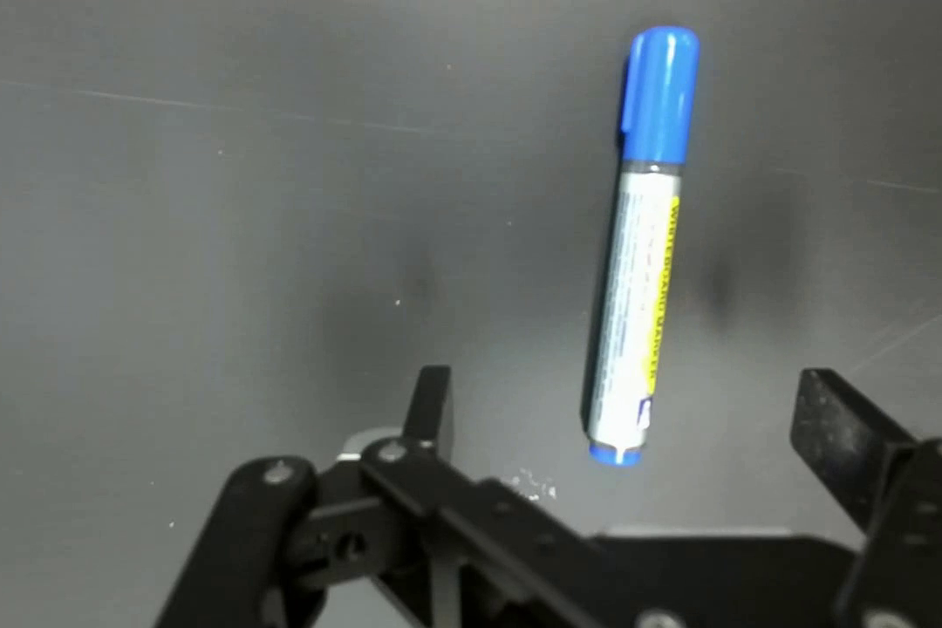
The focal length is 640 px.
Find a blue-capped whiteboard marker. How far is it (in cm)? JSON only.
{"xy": [665, 46], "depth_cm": 17.6}
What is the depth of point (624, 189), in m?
0.190
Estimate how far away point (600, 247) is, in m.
0.203
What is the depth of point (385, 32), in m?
0.187
